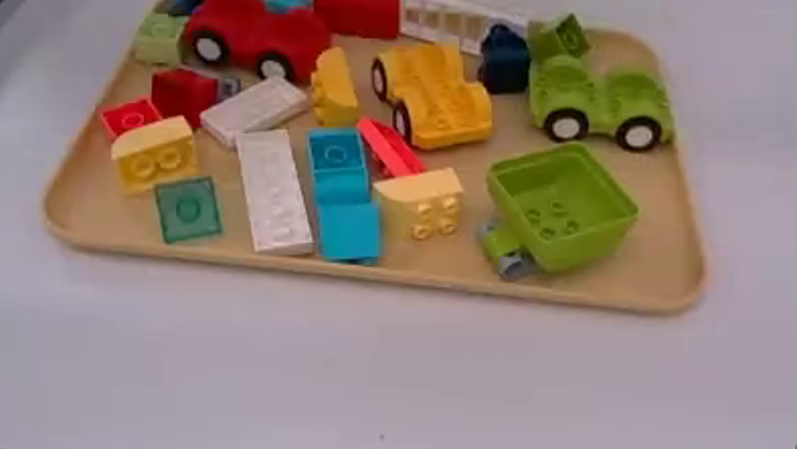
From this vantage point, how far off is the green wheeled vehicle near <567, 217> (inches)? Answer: 17.8in
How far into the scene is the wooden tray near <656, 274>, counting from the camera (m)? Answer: 0.454m
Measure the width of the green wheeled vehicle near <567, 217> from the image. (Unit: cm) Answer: 8.1cm
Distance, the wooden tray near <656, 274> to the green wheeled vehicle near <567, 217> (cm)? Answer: 6.1cm
